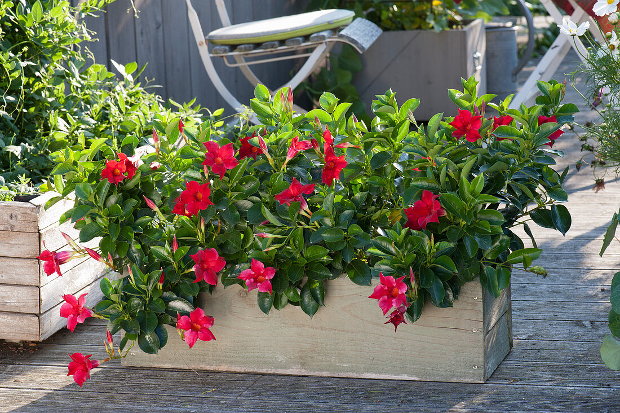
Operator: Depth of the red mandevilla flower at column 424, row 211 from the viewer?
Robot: About 1.61 m.
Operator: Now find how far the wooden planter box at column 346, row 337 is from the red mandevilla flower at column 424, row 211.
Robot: About 0.32 m.
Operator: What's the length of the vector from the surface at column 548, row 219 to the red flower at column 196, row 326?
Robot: About 0.67 m.
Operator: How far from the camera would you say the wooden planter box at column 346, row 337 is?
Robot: About 1.77 m.
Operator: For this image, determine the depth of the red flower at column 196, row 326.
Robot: About 1.69 m.
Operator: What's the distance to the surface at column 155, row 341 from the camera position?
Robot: About 1.73 m.
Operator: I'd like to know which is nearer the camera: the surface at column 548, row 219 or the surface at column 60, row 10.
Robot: The surface at column 548, row 219.
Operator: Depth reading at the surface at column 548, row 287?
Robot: About 2.17 m.
